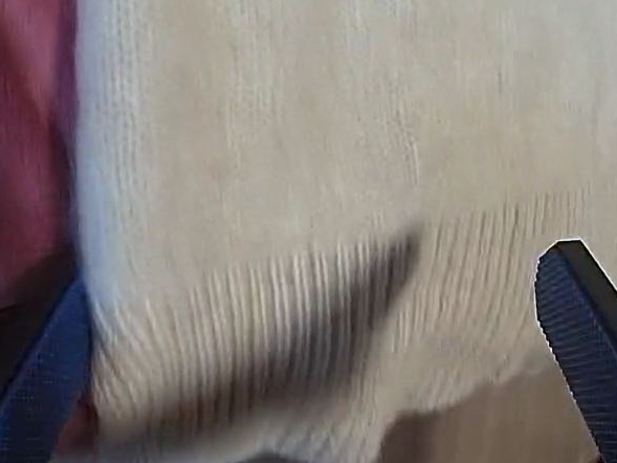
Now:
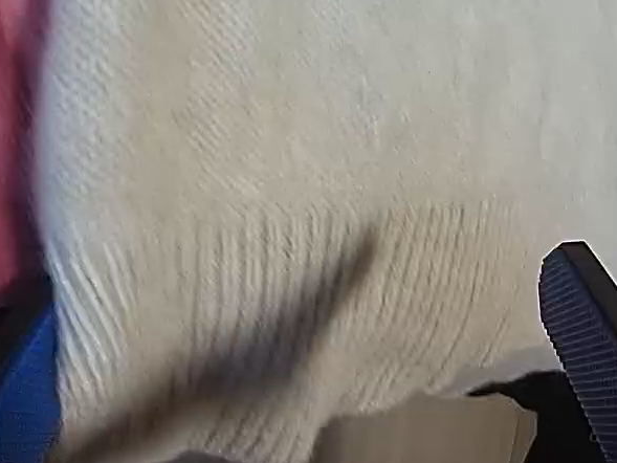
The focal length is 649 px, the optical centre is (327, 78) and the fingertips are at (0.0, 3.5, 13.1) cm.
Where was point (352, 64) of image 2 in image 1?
[387, 91]
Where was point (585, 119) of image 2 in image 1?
out of view
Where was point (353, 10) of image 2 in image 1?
[385, 38]
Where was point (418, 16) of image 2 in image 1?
[454, 30]
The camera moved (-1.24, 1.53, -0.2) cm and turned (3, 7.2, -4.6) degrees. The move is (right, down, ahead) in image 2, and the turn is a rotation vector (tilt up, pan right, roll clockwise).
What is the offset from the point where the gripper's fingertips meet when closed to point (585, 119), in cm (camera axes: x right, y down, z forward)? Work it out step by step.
Same point in image 1: out of view, so can't triangulate
Depth by eye ≈ 26.9 cm
Right of the camera ≈ 11.3 cm
Down from the camera ≈ 1.8 cm
Offset = (right, down, depth) - fingertips = (11.3, 1.8, 26.9) - (0.0, 3.5, 13.1) = (11.3, -1.7, 13.8) cm
Is that point where the fingertips would close? no
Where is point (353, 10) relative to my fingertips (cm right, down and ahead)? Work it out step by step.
Same point in image 1: (385, 38)
Lens distortion: small
Without the rotation = (385, 38) rotated by (-3, -7.2, 4.6) degrees = (305, 74)
Disparity in y = 74 - 10 = 64 px
Pixels from centre = 74 - 78 = -4 px
Depth = (focal length * move down - pixels from centre * move ahead) / disparity = (649 * 1.53 - (-4) * (-0.2)) / 64 = (992.97 - 0.8) / 64 = 992.17 / 64 = 15.5 cm
Right of the camera = (x - centre x) * depth / focal length = (353 - 327) * 15.5 / 649 = 0.6 cm
Down from the camera = (y - centre y) * depth / focal length = (10 - 78) * 15.5 / 649 = -1.6 cm
Offset = (right, down, depth) - fingertips = (0.6, -1.6, 15.5) - (0.0, 3.5, 13.1) = (0.6, -5.1, 2.4) cm
Is that point where the fingertips would close? no
